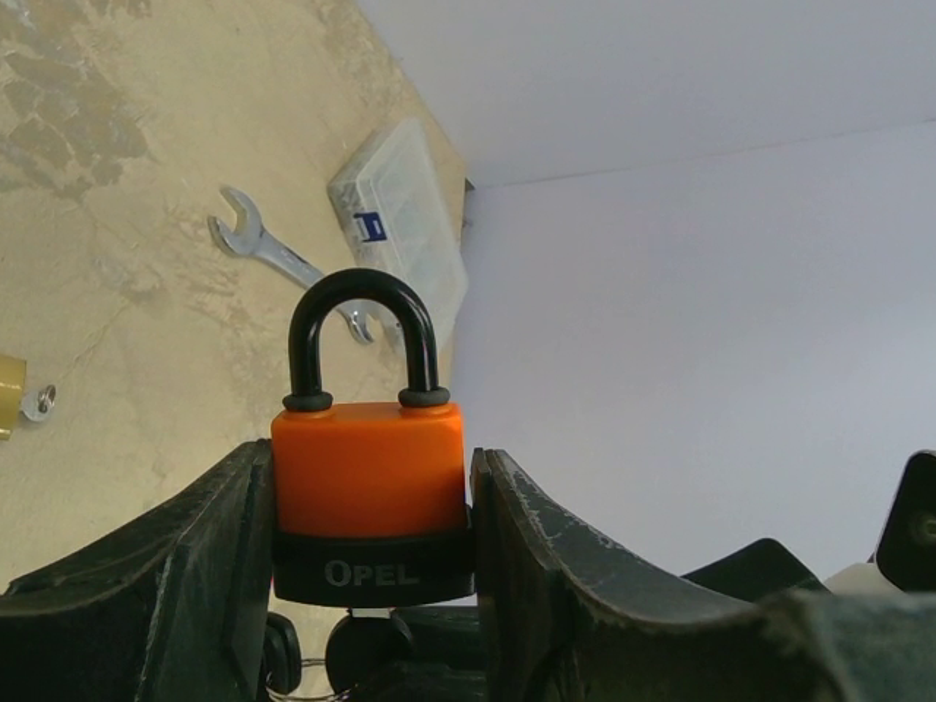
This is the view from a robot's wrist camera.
What's the end-to-end length of the padlock at (373, 525)? Report lengths in centimeters.
6.8

Could you work out the distance between the padlock at (373, 525) and the wrench at (249, 240)? Report lengths in centimeters.
34.7

Looking at the padlock at (373, 525), how wide is it? Report lengths in centimeters.
3.9

Tell me the distance from the viewpoint to the padlock at (373, 525). Report lengths in centimeters.
12.5

